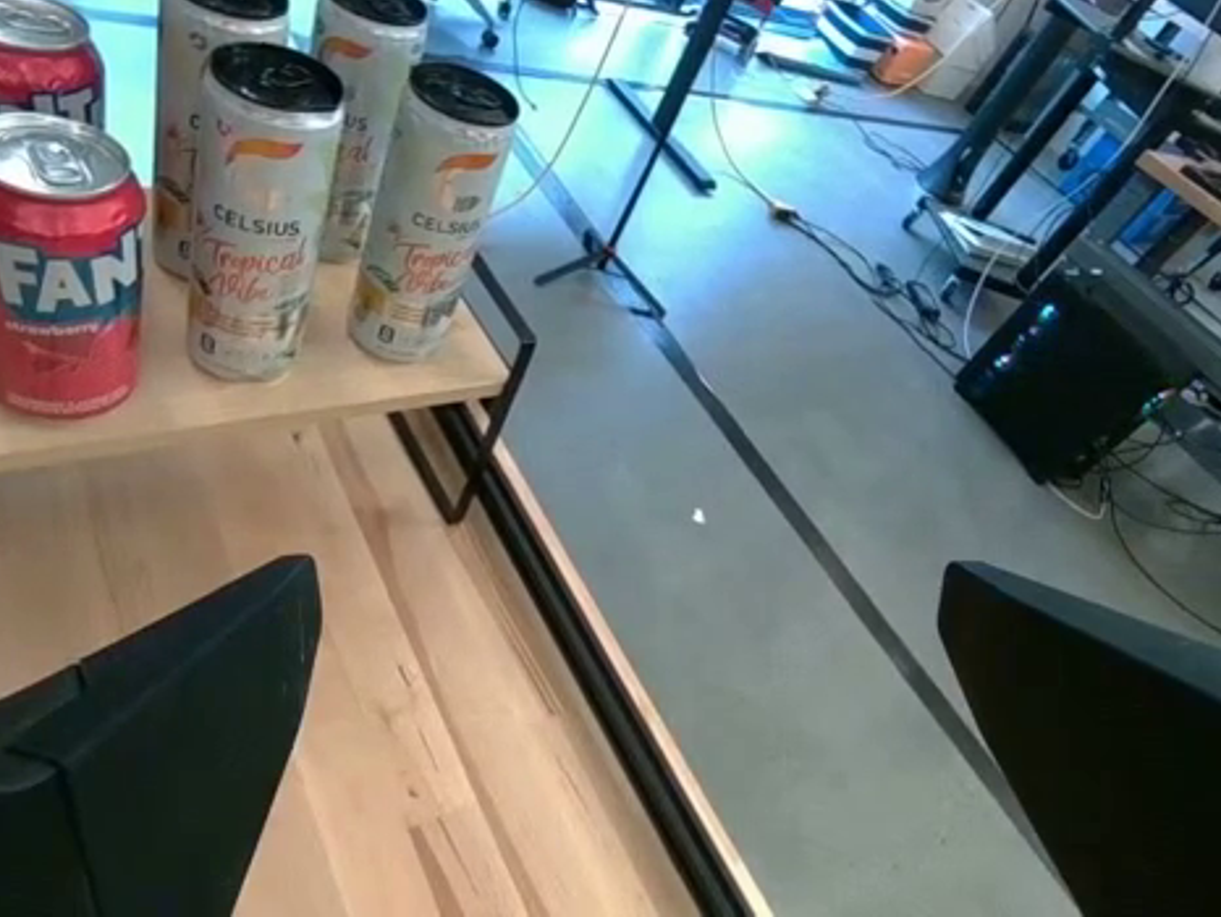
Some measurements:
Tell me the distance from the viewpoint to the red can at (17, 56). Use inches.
I'd say 14.1in.
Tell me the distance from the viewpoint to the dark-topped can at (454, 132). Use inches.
I'd say 15.6in.
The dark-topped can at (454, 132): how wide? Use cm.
Something like 5.2cm.
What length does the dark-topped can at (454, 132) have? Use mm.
Maybe 156mm.
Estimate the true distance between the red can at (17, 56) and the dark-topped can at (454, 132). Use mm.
It's about 187mm.
